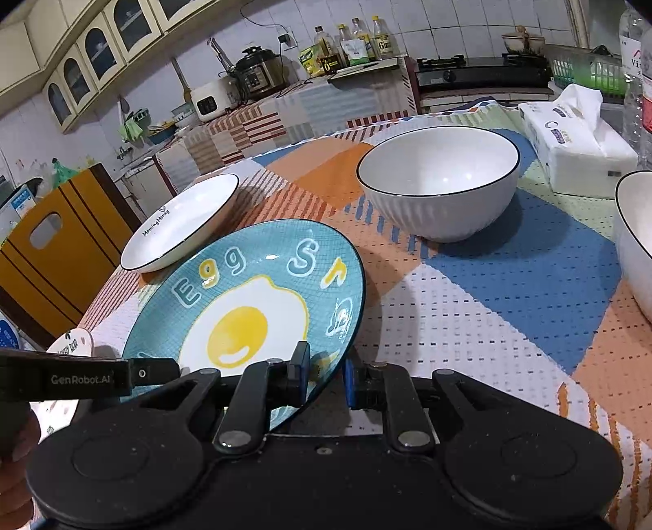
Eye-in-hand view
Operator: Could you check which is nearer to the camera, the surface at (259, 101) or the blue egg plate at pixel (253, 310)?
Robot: the blue egg plate at pixel (253, 310)
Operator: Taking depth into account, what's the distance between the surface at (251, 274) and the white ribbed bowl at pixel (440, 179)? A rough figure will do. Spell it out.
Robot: one hundred seventy-seven millimetres
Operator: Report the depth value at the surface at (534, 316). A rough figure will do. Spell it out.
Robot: one hundred forty-six millimetres
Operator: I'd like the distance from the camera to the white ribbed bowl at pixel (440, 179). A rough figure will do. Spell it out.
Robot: two hundred thirty-six millimetres
